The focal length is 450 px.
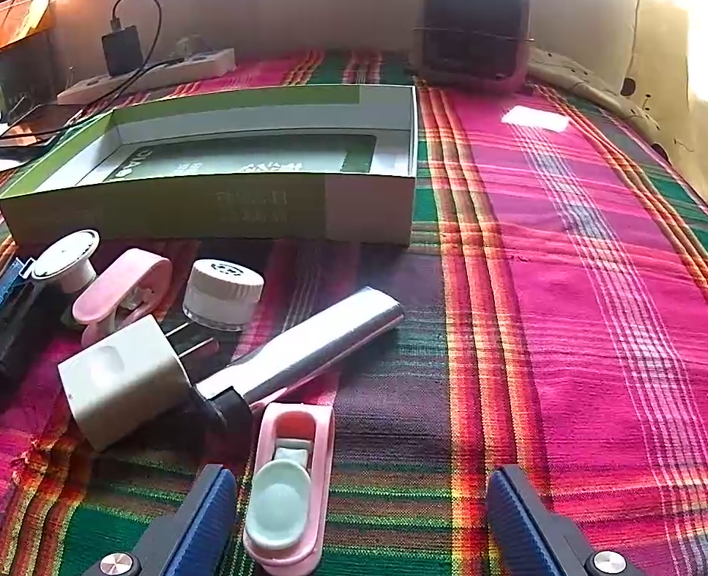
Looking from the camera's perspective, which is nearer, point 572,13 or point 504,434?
point 504,434

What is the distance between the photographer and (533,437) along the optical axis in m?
0.129

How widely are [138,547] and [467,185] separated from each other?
0.790 feet

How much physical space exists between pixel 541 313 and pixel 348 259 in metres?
0.086

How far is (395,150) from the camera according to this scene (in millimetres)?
287

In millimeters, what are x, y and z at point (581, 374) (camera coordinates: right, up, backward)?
(83, -29, -147)

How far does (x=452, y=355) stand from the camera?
156 millimetres

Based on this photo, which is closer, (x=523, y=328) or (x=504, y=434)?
(x=504, y=434)

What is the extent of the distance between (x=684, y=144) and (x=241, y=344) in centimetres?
57.6

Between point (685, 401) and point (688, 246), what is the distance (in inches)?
5.18

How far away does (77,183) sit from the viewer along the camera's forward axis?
0.288m

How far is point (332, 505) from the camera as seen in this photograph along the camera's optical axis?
0.376 feet

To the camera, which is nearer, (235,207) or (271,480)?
(271,480)

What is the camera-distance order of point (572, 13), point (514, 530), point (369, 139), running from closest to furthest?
point (514, 530) < point (369, 139) < point (572, 13)

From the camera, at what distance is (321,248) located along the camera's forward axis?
0.206 meters

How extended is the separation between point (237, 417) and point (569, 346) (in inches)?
4.85

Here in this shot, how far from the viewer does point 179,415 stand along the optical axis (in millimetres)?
138

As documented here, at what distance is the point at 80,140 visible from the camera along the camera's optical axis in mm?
283

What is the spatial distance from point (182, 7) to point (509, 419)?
716 mm

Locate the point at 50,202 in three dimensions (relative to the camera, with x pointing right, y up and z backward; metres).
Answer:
(-0.166, 0.054, -0.206)

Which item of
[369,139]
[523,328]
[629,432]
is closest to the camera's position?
[629,432]

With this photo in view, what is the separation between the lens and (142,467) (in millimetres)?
122

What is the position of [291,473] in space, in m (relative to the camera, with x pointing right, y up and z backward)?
(-0.016, -0.047, -0.107)
